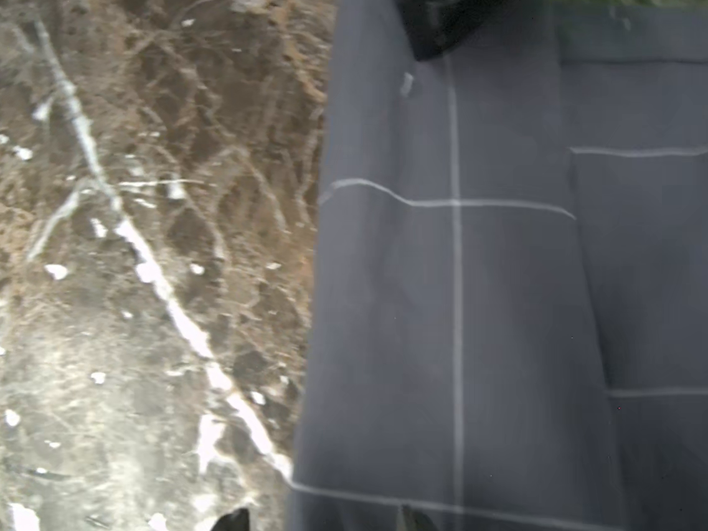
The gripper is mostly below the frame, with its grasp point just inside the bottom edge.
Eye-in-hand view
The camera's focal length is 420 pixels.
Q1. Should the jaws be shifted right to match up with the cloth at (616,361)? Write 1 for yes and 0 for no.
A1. 1

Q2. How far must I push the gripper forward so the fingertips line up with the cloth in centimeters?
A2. 6.7 cm

